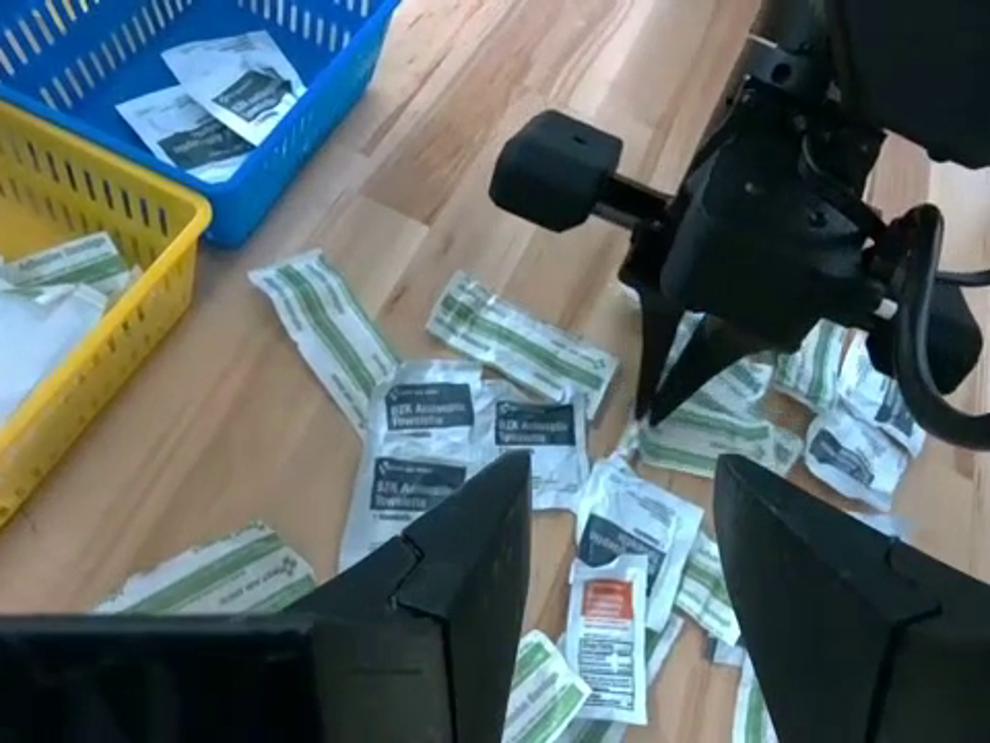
Operator: Sliding the yellow bin at pixel <13, 186> straight sideways out of the frame, which way is the longer trip, right or left?
Robot: right
Operator: Which half of the picture would contain the part of the yellow bin at pixel <13, 186>, left or right, after a flip that keeps the top and bottom edges where they are?
Robot: right
